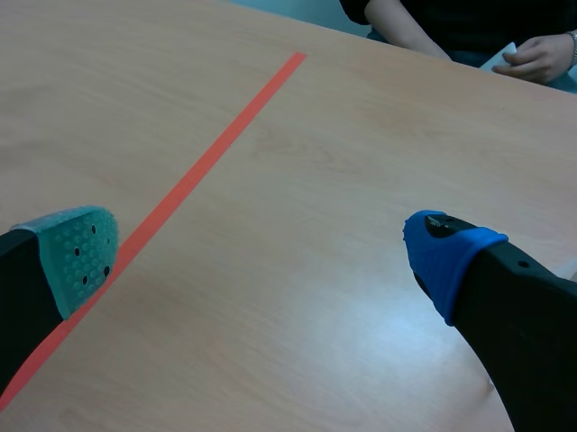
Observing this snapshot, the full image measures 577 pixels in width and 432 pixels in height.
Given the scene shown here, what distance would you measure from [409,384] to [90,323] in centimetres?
26.7

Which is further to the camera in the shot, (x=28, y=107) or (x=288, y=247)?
(x=28, y=107)

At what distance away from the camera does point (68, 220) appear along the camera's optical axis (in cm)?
9.4

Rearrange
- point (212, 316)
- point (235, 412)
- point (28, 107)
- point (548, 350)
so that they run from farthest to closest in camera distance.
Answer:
1. point (28, 107)
2. point (212, 316)
3. point (235, 412)
4. point (548, 350)

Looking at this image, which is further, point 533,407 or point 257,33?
point 257,33

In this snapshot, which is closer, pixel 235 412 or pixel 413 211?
pixel 235 412

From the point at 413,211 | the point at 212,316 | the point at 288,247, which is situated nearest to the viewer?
the point at 212,316

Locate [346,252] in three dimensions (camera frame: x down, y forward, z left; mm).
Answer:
(37, 344, -51)

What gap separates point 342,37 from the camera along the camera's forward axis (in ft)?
1.88

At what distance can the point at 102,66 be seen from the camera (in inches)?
20.00

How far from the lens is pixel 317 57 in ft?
1.76

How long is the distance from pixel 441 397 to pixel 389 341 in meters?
0.06

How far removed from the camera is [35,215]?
1.163 ft

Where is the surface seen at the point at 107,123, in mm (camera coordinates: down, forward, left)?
(-113, 437, 233)

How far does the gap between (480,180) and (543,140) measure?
0.419 ft

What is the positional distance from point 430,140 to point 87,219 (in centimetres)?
42.1

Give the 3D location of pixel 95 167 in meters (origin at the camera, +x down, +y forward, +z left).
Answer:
(-0.053, 0.395, 0.225)

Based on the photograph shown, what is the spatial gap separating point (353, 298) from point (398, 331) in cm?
4.7

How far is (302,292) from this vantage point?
31.8 cm

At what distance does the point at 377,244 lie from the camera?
13.79 inches

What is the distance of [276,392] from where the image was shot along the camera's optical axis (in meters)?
0.27

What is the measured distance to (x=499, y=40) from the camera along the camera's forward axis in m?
0.71

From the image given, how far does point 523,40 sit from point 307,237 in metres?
0.68
